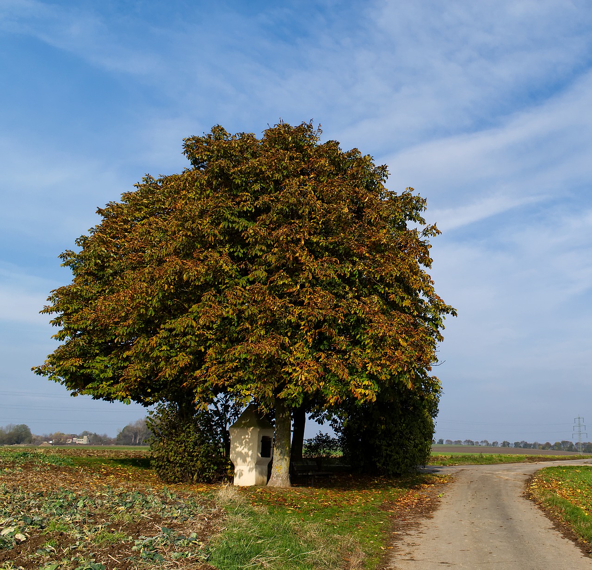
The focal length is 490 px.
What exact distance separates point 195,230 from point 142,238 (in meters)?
3.44

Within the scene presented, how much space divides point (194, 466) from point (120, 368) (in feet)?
14.9

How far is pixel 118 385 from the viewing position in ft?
52.1

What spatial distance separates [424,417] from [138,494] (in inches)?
525

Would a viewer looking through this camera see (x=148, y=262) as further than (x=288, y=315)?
Yes

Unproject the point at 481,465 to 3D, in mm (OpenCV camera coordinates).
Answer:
(11313, 11030, 30031)

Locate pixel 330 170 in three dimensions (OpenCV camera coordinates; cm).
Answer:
(114, -381, 1631)

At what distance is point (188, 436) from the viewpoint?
15.2 m

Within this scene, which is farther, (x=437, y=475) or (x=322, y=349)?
(x=437, y=475)

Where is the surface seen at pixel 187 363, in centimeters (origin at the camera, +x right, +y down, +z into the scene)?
(-309, 222, 1395)

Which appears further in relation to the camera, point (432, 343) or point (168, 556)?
point (432, 343)

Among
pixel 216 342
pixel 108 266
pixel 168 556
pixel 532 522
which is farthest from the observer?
pixel 108 266

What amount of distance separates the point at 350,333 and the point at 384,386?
2.06m

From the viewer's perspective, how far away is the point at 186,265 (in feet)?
45.4

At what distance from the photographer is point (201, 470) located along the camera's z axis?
15.3 m

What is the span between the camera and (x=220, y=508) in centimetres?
937

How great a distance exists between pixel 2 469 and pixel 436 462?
2595 centimetres

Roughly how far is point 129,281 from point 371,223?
26.3 ft

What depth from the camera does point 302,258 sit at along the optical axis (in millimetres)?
13906

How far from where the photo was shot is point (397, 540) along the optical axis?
32.6ft

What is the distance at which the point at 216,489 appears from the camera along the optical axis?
13469 mm

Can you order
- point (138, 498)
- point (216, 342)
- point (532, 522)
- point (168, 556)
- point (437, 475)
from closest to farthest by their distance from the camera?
point (168, 556)
point (138, 498)
point (532, 522)
point (216, 342)
point (437, 475)

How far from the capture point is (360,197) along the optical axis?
54.3ft
